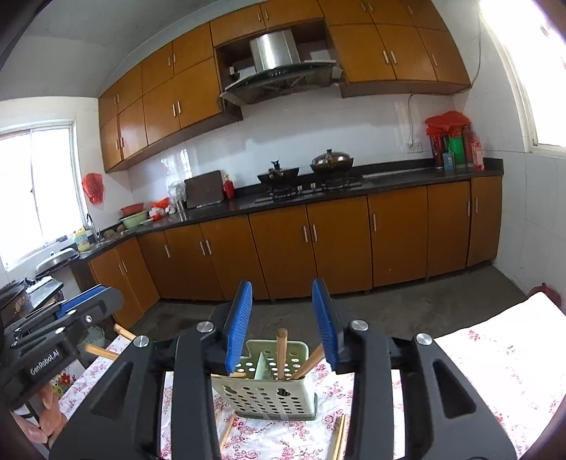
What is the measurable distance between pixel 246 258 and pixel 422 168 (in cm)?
159.0

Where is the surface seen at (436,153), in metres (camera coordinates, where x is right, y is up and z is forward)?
(1.277, 0.634, 1.399)

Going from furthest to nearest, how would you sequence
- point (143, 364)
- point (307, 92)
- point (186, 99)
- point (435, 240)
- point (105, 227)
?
point (105, 227) > point (307, 92) > point (186, 99) > point (435, 240) > point (143, 364)

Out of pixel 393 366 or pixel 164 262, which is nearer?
pixel 393 366

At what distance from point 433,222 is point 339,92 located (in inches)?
49.69

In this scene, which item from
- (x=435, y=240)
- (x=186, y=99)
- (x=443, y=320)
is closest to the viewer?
(x=443, y=320)

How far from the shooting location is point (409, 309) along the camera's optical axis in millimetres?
1157

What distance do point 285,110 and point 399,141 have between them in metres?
1.012

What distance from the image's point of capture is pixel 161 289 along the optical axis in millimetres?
1791

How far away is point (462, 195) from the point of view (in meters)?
1.071

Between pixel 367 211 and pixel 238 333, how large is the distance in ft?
4.217

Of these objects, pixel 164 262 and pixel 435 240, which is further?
pixel 164 262

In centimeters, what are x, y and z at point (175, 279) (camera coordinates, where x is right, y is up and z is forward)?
(-93.1, -42.9, 170.0)

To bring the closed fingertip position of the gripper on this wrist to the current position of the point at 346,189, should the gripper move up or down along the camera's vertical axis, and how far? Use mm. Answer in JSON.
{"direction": "up", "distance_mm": 277}

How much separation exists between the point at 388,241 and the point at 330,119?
108.2 centimetres

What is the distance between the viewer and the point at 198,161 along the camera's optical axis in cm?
194.1

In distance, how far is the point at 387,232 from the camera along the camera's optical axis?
1.259 m

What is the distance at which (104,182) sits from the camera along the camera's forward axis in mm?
1778

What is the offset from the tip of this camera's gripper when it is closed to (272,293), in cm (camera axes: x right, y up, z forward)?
(-7.7, -43.1, 142.2)

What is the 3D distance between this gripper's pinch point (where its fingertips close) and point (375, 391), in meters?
0.088

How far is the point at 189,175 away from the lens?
2.006m

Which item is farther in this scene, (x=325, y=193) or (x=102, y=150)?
(x=102, y=150)

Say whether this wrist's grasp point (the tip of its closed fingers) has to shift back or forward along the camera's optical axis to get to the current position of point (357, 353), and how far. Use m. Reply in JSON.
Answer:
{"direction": "back", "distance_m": 0.062}

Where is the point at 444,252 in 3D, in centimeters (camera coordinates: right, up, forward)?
(112.8, -15.8, 121.6)

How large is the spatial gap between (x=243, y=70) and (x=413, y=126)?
1.586 metres

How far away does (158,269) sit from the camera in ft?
5.607

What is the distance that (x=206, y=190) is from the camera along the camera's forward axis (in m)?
1.925
